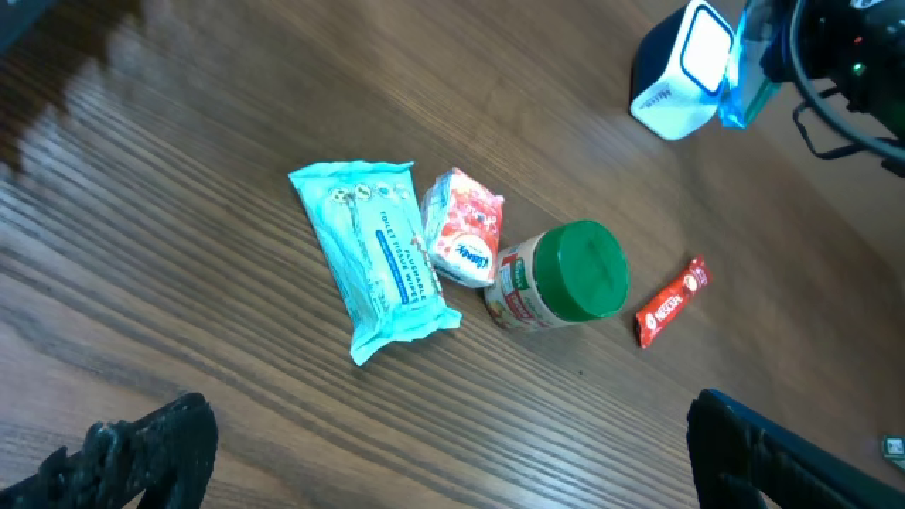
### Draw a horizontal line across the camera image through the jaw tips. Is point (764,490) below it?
Yes.

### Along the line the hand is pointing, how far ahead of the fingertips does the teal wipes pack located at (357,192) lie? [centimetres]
Roughly 20.2 centimetres.

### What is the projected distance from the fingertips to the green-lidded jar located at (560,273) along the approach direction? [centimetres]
Roughly 17.9 centimetres.

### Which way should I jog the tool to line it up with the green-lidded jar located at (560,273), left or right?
Right.

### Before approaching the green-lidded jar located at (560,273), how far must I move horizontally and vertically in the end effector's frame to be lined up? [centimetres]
Right by 6.6 centimetres, down by 6.2 centimetres.

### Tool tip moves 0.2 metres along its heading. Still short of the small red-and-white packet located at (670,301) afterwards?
Yes.

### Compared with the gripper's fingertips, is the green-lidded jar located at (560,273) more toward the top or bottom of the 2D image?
Top.

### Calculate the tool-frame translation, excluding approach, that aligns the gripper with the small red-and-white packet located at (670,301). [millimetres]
Right by 215 millimetres, down by 167 millimetres.

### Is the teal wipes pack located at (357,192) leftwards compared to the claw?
Yes.

